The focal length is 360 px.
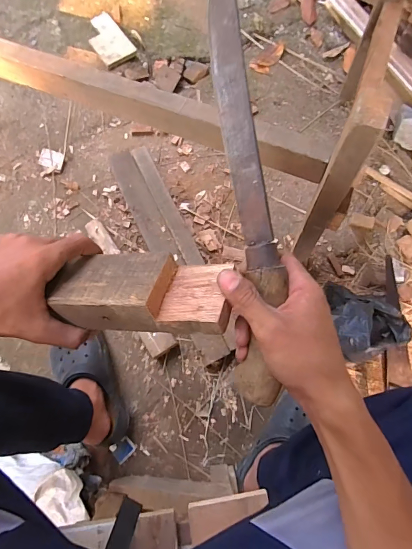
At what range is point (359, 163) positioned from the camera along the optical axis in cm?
45.3

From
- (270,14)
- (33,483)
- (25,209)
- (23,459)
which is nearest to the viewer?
(33,483)

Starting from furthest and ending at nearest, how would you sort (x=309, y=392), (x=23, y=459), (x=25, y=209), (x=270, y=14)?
(x=270, y=14) → (x=25, y=209) → (x=23, y=459) → (x=309, y=392)

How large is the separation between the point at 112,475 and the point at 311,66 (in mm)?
1141

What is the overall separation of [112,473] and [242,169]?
694 mm

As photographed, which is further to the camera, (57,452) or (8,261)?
(57,452)

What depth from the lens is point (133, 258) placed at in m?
0.32

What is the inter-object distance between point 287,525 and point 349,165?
0.42 meters

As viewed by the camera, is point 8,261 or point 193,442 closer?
point 8,261

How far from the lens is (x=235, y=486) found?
0.66 m

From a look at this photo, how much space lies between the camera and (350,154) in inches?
17.39

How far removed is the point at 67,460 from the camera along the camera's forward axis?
0.72 meters

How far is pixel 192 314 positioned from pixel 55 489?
591 mm

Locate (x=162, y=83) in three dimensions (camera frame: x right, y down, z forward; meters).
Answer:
(-0.124, -0.546, 1.015)

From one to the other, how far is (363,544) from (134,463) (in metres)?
0.57

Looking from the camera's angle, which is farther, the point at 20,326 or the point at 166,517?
the point at 166,517

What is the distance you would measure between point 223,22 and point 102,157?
707mm

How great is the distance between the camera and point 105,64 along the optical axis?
1.00 metres

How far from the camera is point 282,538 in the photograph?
0.35 meters

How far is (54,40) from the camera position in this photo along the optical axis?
1044 millimetres

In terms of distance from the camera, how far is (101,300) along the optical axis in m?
0.30

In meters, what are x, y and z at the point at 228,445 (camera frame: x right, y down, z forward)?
(0.047, 0.358, 0.755)

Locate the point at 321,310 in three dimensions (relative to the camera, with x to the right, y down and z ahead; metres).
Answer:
(0.088, 0.027, 0.271)
